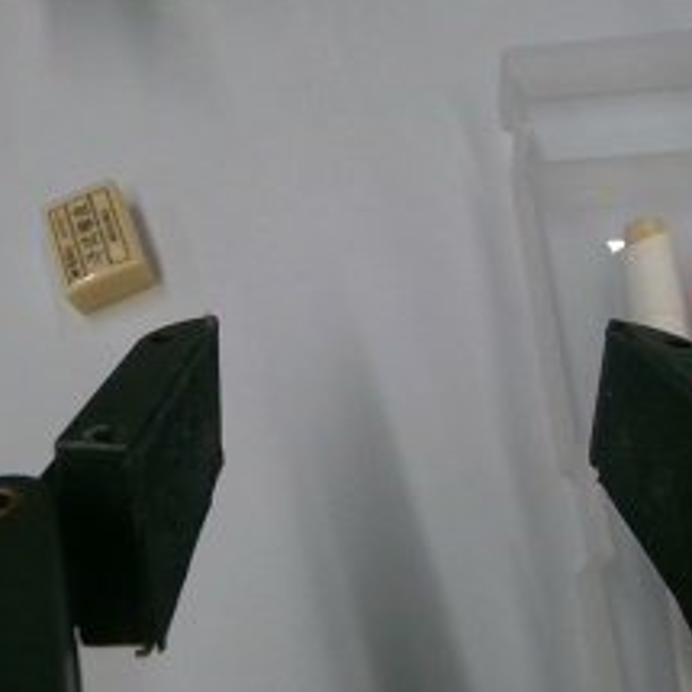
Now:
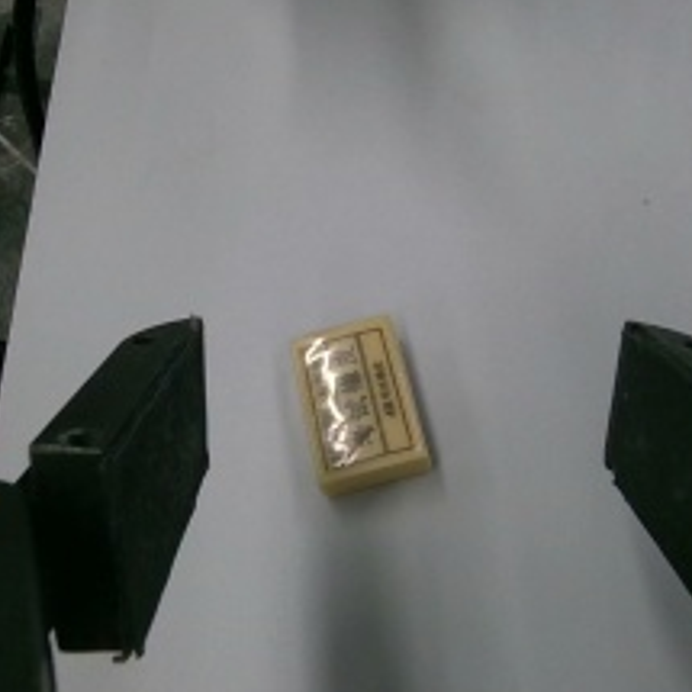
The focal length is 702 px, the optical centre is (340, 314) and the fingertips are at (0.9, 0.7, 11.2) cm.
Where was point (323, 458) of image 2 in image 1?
[67, 278]
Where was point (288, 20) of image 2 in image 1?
[42, 1]
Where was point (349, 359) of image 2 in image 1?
[83, 211]
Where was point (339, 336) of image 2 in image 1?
[75, 198]
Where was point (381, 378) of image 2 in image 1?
[106, 219]
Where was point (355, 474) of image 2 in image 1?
[90, 283]
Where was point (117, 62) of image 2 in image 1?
out of view
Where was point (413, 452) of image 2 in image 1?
[130, 261]
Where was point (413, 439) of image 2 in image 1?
[130, 253]
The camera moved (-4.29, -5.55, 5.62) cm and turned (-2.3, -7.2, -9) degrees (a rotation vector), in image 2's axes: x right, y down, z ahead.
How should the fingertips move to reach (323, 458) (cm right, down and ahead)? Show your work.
In image 1: (67, 278)
Lens distortion: small
Corrected for the turn = (67, 278) rotated by (2.3, 7.2, 9) degrees = (174, 218)
Parallax in y = 218 − 458 = -240 px
Pixels from centre = 218 − 314 = -96 px
Depth = (focal length × move down − pixels from centre × move ahead) ÷ parallax = (702 × (-5.55) − (-96) × 5.62) ÷ (-240) = (-3896.1 − (-539.52)) ÷ (-240) = -3356.58 ÷ (-240) = 14.0 cm
Right of the camera = (x − centre x) × depth ÷ focal length = (323 − 340) × 14.0 ÷ 702 = -0.3 cm
Down from the camera = (y − centre y) × depth ÷ focal length = (458 − 314) × 14.0 ÷ 702 = 2.9 cm
Offset = (right, down, depth) − fingertips = (-0.3, 2.9, 14.0) − (0.9, 0.7, 11.2) = (-1.2, 2.2, 2.8) cm
Would the fingertips close on that exact spot? no
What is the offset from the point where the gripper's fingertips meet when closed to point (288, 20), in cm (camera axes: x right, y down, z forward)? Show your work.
In image 1: (42, 1)
Lens distortion: small
Corrected for the turn = (42, 1) rotated by (2.3, 7.2, 9) degrees = (189, -56)
Parallax in x = 189 − 288 = -99 px
Pixels from centre = 189 − 340 = -151 px
Depth = (focal length × move right − pixels from centre × move ahead) ÷ parallax = (702 × (-4.29) − (-151) × 5.62) ÷ (-99) = (-3011.58 − (-848.62)) ÷ (-99) = -2162.96 ÷ (-99) = 21.8 cm
Right of the camera = (x − centre x) × depth ÷ focal length = (288 − 340) × 21.8 ÷ 702 = -1.6 cm
Down from the camera = (y − centre y) × depth ÷ focal length = (20 − 314) × 21.8 ÷ 702 = -9.1 cm
Offset = (right, down, depth) − fingertips = (-1.6, -9.1, 21.8) − (0.9, 0.7, 11.2) = (-2.5, -9.8, 10.6) cm
Would the fingertips close on that exact spot? no
